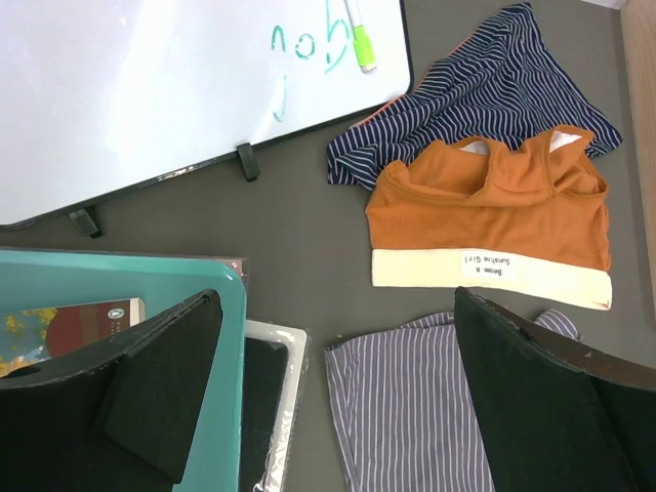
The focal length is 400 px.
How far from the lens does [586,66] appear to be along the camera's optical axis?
0.514m

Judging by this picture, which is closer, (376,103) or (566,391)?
(566,391)

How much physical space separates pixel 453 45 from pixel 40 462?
1.745 feet

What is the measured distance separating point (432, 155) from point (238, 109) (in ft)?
0.632

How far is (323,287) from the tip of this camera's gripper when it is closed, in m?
0.228

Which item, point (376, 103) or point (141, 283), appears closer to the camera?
point (141, 283)

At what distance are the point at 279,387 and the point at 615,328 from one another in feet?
1.188

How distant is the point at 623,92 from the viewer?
1.689ft

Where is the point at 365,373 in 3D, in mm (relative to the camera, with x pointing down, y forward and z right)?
(115, 363, 29)

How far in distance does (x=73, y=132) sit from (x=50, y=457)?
0.298m

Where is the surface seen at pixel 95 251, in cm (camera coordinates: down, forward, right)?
(0.4, 34.0, -20.3)

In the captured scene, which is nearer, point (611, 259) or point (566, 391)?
point (566, 391)

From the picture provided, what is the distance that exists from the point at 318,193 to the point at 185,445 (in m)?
0.304

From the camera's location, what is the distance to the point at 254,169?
369mm

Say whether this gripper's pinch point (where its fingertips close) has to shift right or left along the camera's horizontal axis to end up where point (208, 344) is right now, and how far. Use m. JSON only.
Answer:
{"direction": "left", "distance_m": 0.043}

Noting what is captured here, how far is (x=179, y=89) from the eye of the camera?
0.324m

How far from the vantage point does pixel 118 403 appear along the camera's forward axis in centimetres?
8.1

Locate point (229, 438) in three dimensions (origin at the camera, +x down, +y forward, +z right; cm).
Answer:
(15.1, 31.3, -8.2)

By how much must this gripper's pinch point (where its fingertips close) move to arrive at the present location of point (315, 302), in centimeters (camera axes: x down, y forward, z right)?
(3.3, 22.2, -1.8)

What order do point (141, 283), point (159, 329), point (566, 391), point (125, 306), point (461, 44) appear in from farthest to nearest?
point (461, 44) → point (141, 283) → point (125, 306) → point (159, 329) → point (566, 391)

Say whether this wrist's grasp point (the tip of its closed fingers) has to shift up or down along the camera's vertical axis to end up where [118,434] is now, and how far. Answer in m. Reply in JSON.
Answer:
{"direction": "down", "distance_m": 0.019}

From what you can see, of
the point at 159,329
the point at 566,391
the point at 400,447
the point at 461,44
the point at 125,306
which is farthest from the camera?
the point at 461,44

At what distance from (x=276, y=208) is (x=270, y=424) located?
192 millimetres

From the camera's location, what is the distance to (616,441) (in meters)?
0.062

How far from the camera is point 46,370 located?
75mm

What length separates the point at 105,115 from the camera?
0.302 m

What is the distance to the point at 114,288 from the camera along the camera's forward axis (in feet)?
1.053
